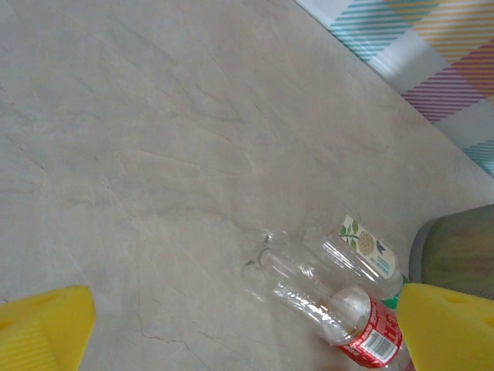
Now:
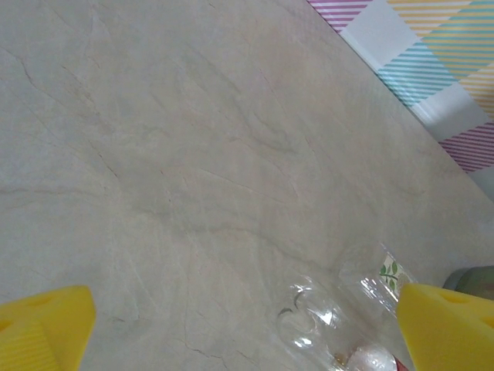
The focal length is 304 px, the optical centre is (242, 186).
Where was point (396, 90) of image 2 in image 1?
[351, 44]
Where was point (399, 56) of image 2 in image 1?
[349, 7]
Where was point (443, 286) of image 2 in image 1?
[414, 239]
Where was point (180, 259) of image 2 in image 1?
[126, 247]
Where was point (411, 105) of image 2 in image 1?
[369, 59]
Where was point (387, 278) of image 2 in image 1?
[348, 238]
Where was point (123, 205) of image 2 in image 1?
[54, 198]
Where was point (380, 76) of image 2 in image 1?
[333, 31]
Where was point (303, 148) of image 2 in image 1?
[254, 115]
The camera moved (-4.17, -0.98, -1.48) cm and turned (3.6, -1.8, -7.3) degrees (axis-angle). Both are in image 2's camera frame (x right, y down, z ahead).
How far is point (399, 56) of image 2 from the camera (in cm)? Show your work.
In image 1: (349, 7)
Lens distortion: small
Without the rotation = (349, 7) rotated by (-3.6, 1.8, 7.3) degrees = (376, 45)
Shift in x = 376 - 399 = -23 px
Pixels from centre = 376 - 242 = 134 px
Depth = (focal length * move right - pixels from centre * move ahead) / shift = (304 * (-4.17) - 134 * (-1.48)) / (-23) = (-1267.68 - (-198.32)) / (-23) = -1069.36 / (-23) = 46.5 cm
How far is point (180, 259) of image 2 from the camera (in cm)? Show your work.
In image 1: (126, 247)
Lens distortion: small
Without the rotation = (126, 247) rotated by (-3.6, 1.8, 7.3) degrees = (127, 251)
Shift in x = 127 - 180 = -53 px
Pixels from centre = 127 - 242 = -115 px
Depth = (focal length * move right - pixels from centre * move ahead) / shift = (304 * (-4.17) - (-115) * (-1.48)) / (-53) = (-1267.68 - 170.2) / (-53) = -1437.88 / (-53) = 27.1 cm
